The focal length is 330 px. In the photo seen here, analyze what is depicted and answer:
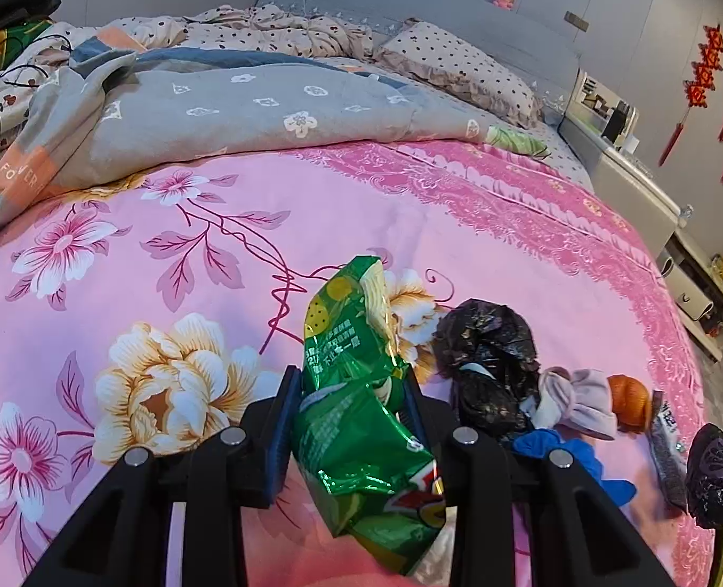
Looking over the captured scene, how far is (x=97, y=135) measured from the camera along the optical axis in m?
0.213

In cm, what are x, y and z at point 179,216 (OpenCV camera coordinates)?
(-14.7, -6.2, 23.0)

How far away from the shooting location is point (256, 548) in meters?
0.105

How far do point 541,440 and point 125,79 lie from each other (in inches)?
23.37

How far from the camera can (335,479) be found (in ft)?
0.240

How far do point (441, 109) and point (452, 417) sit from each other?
1.903 ft

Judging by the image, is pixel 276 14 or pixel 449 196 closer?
pixel 449 196

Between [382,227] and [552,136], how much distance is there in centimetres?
135.3

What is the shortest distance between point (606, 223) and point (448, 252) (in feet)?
1.383

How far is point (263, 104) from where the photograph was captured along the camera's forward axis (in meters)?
0.383

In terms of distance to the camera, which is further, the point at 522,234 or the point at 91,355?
the point at 522,234

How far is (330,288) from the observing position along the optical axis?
0.125 m

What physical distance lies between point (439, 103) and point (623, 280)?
460 millimetres

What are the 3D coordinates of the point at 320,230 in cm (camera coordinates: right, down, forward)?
(-3.4, -5.3, 26.9)

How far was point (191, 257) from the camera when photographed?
0.681ft

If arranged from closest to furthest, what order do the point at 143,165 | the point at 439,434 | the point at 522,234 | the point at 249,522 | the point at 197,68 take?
1. the point at 439,434
2. the point at 249,522
3. the point at 143,165
4. the point at 522,234
5. the point at 197,68

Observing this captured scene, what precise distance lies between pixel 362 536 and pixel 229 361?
0.419 feet

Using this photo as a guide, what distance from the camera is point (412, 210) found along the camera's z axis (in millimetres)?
323

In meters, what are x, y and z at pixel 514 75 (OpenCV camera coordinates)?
(0.744, -1.033, 1.185)

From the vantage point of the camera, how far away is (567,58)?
1.198m

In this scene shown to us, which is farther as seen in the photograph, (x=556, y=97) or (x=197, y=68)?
(x=556, y=97)

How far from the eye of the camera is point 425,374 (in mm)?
196

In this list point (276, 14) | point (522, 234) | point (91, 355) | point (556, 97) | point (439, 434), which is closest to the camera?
point (439, 434)
